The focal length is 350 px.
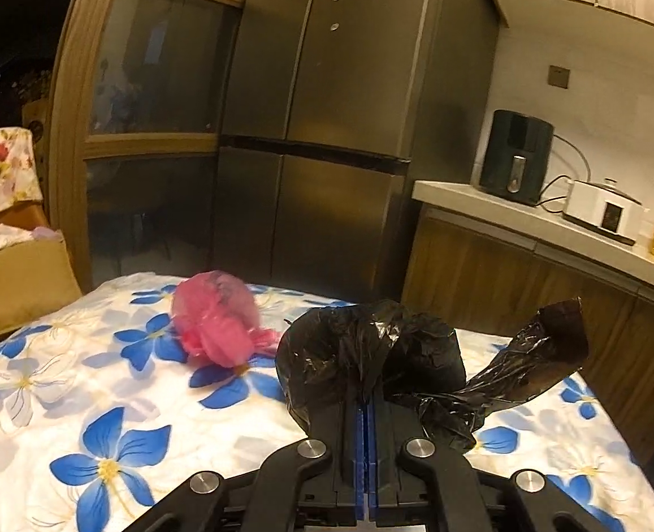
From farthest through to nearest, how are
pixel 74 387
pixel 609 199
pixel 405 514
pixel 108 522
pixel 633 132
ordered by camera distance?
1. pixel 633 132
2. pixel 609 199
3. pixel 74 387
4. pixel 108 522
5. pixel 405 514

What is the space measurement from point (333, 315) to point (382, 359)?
24mm

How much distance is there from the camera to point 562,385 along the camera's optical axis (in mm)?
369

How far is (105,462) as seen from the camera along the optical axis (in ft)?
0.587

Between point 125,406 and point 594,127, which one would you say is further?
point 594,127

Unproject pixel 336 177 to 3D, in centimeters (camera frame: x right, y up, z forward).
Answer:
(2.0, 22.6, 88.1)

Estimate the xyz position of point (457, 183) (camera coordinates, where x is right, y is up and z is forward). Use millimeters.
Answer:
(459, 301, 1166)

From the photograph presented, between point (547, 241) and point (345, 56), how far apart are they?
0.680 m

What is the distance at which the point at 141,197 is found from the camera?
1072 millimetres

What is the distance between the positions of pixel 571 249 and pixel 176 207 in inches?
49.42

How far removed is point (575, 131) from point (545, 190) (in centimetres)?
28.3

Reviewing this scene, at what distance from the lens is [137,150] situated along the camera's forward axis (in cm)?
97.7

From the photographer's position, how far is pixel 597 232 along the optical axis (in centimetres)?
79.0

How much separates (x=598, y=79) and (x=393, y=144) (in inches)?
38.44

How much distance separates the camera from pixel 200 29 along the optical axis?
99.5 cm

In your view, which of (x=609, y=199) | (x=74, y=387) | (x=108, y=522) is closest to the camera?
(x=108, y=522)

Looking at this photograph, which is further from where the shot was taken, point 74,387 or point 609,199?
point 609,199

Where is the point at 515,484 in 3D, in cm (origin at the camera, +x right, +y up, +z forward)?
(4.1, -4.8, 5.7)

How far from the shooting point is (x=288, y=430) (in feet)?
0.827

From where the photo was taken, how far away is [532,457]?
0.234m

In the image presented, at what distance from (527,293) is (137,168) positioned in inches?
48.33

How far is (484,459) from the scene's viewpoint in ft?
0.767
